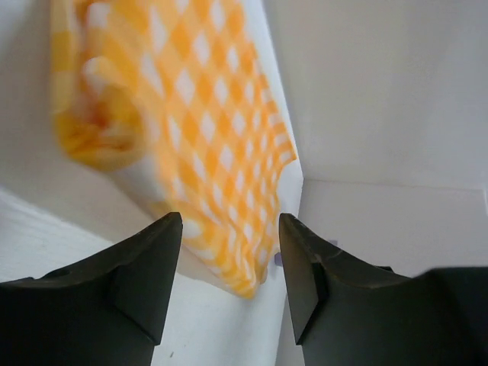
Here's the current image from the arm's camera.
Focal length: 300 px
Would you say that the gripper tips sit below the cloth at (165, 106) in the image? Yes.
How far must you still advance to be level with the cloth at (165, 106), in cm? Approx. 10.6 centimeters.
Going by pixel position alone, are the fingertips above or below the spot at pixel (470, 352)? In the photo, the fingertips are above the spot at pixel (470, 352).
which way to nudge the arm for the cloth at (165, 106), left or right Hmm, left.
